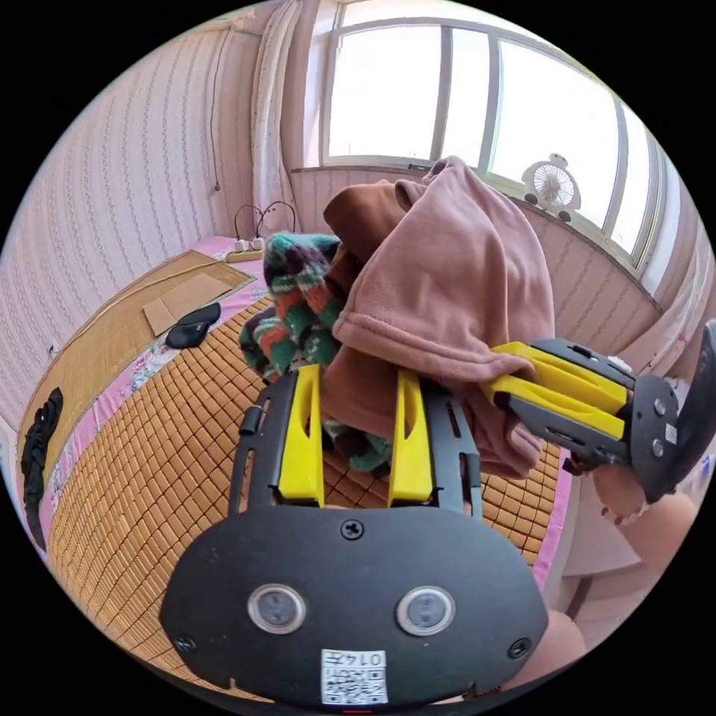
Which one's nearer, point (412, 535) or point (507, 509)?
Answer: point (412, 535)
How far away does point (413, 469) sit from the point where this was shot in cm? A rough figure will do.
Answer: 7
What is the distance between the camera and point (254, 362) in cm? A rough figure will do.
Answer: 27
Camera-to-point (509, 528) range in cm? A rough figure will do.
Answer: 20
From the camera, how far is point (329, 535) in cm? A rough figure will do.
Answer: 5
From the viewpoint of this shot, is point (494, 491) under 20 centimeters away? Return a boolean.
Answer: False
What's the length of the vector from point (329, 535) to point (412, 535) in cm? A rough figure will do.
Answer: 2
